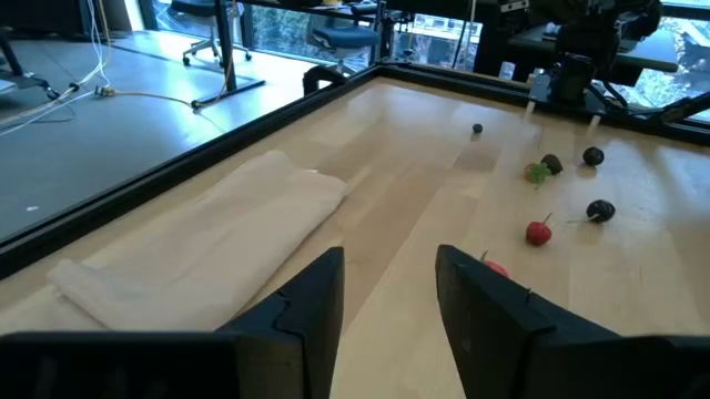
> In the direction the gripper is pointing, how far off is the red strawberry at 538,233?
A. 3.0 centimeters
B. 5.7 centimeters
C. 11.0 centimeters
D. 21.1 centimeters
D
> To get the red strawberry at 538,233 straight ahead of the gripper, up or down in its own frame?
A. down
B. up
A
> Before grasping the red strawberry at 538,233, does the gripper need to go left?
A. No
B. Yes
A
